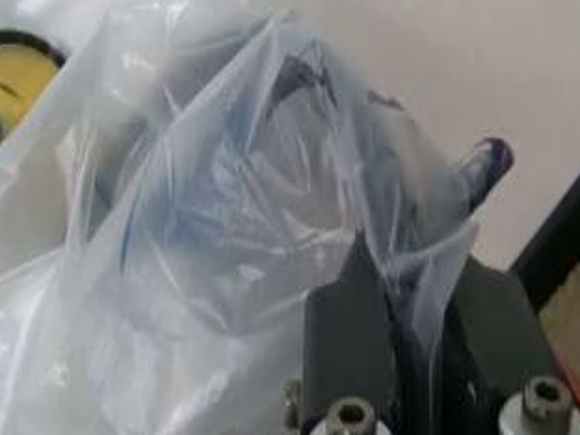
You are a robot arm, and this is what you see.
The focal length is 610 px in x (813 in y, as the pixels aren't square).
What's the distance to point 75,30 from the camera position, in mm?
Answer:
291 mm
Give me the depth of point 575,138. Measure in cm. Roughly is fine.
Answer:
44 cm
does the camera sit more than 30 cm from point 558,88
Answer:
Yes
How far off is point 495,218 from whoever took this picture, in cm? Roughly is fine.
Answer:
47 cm
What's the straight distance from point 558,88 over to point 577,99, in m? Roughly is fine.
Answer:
0.02 m
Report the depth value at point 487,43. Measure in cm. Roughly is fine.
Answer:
40 cm
